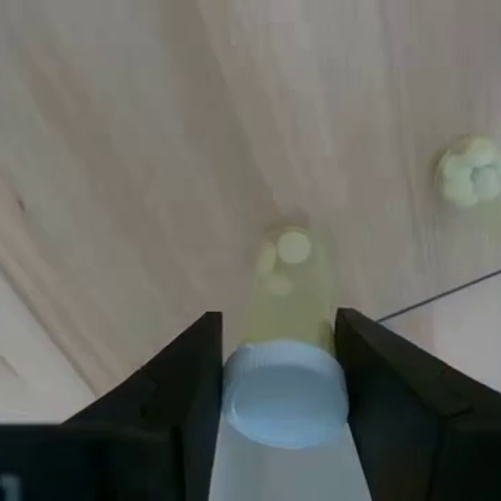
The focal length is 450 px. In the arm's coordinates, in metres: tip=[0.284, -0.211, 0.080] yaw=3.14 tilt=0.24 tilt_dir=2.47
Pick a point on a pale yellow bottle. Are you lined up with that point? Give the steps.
Pale yellow bottle: at (285, 405)
Spot straight below the gripper: (276, 328)
Offset right in the picture ≈ -0.005 m, ignoring height (the point only appears right of the landing spot because of the viewpoint)
Offset up in the picture ≈ 0.001 m
Picture right, in the arm's axes = (cos(yaw), sin(yaw)) = (cos(3.14), sin(3.14)) = (-1.000, 0.002)
Picture up, in the arm's axes = (-sin(yaw), cos(yaw)) = (-0.002, -1.000)
Move = offset right × picture right + offset up × picture up = -0.005 × (-1.000, 0.002) + 0.001 × (-0.002, -1.000) = (0.005, -0.001) m
Target = tip + move = (0.284, -0.211) + (0.005, -0.001) = (0.289, -0.212) m
Distance to move = √(0.005² + (-0.001)²) = 0.005 m
Lined up (within 0.02 m)? 0.005 < 0.02, so yes
